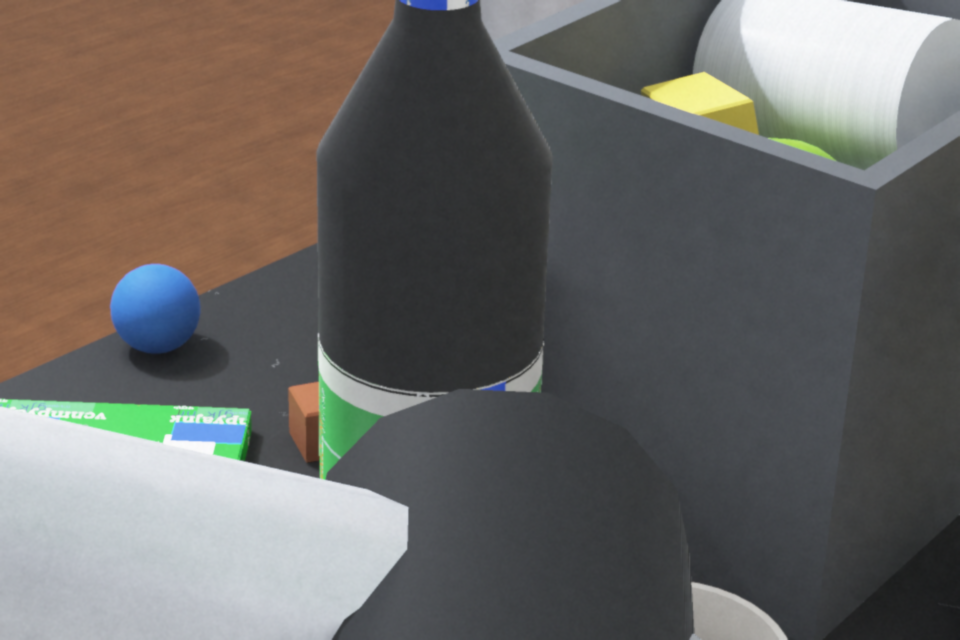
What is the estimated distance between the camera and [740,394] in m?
0.864

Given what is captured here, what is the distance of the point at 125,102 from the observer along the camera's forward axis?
3.692m

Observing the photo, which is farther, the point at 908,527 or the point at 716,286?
the point at 908,527

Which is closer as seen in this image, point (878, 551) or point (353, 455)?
point (353, 455)

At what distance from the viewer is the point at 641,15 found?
96.7cm

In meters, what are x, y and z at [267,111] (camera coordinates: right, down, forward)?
(-0.378, -0.371, 3.676)

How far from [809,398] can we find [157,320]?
0.374m

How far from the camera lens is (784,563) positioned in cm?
88.4

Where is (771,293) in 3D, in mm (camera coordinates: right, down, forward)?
(118, -11, 834)

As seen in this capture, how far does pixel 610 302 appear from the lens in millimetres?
892

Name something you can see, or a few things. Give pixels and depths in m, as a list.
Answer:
- ball (155, 308): 1.062 m

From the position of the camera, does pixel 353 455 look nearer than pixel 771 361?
Yes

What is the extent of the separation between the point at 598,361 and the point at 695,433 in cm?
5.5

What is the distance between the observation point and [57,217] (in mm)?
3294

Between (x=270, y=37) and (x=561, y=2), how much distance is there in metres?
1.217

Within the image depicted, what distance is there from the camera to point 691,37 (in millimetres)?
1010

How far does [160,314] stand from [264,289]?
0.103 m

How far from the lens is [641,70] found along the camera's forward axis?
0.984m
